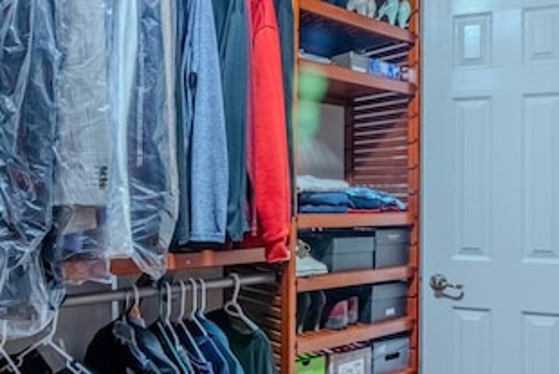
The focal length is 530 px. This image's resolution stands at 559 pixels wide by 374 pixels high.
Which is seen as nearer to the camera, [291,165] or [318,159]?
[291,165]

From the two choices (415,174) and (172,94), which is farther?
(415,174)

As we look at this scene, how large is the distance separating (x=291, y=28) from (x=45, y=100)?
0.80m

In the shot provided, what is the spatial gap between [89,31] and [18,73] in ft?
0.57

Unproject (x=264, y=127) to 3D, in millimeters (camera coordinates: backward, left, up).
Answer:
(-1498, 40, 164)

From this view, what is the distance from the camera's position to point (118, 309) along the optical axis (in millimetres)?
1659

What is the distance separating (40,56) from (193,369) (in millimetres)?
854

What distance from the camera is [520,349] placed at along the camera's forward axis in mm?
1953

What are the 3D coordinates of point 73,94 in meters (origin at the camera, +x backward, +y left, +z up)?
(-1.15, 0.44, 0.19)

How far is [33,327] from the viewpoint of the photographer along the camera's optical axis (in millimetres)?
1130

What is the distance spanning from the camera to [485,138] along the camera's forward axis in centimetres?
205

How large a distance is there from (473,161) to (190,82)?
1.23 m

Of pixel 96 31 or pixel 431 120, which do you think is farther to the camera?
pixel 431 120

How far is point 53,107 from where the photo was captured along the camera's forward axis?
1127mm

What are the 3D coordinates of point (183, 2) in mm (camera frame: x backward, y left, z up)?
(-1409, 246, 474)

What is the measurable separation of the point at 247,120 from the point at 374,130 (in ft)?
3.50

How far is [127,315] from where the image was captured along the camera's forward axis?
1487mm

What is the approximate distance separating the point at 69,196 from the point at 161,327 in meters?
0.54

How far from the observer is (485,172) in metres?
2.04

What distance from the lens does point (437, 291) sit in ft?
6.94

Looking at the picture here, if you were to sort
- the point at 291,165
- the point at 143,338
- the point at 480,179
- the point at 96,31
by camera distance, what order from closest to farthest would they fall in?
the point at 96,31
the point at 143,338
the point at 291,165
the point at 480,179

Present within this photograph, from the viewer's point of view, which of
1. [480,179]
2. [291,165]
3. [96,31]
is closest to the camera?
[96,31]

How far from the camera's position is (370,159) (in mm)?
2412
